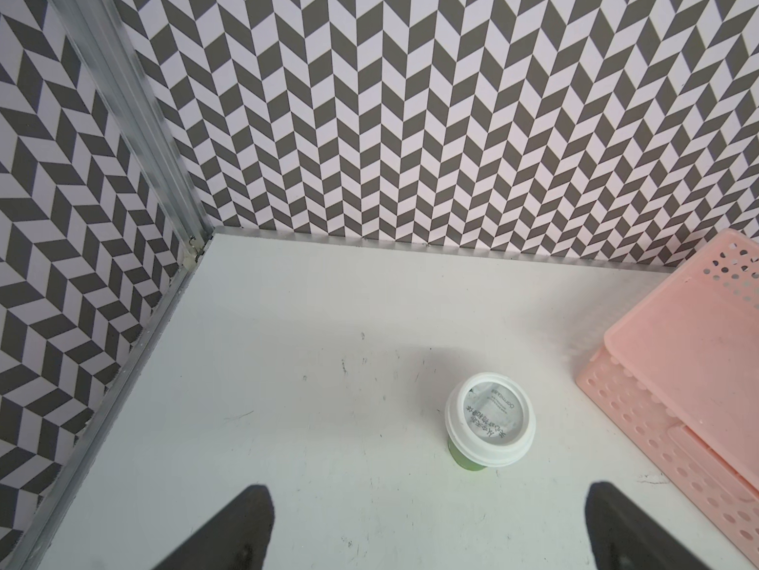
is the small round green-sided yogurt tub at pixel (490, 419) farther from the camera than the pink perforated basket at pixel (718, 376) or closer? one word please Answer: closer
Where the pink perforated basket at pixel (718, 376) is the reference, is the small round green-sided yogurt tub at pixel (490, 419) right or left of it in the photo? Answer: left
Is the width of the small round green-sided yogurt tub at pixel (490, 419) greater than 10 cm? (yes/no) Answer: no
